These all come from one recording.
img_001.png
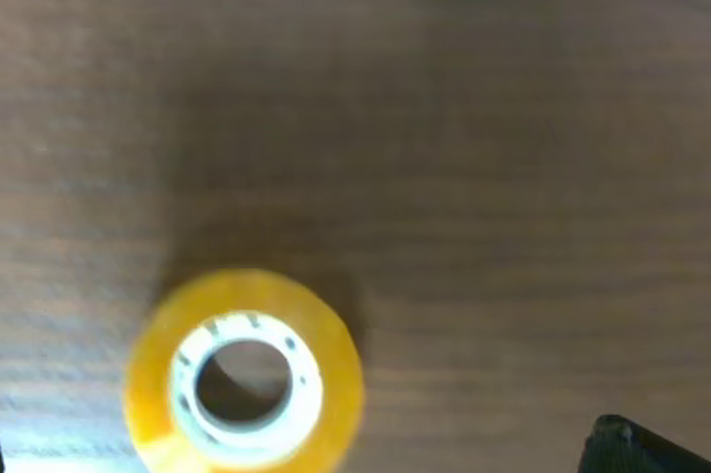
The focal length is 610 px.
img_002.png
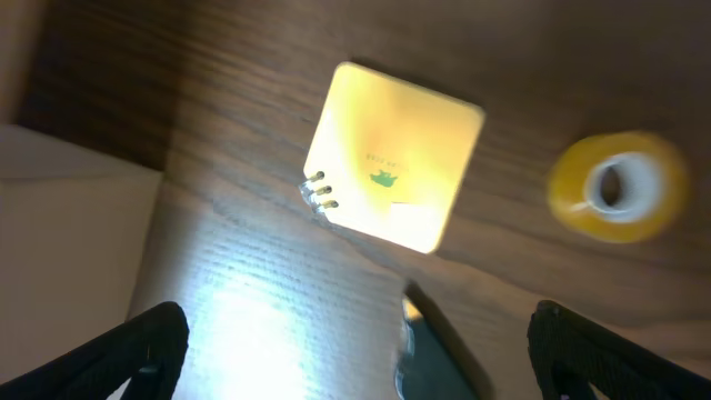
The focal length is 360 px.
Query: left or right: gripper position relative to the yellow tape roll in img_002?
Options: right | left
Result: left
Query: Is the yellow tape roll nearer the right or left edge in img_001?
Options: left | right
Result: left
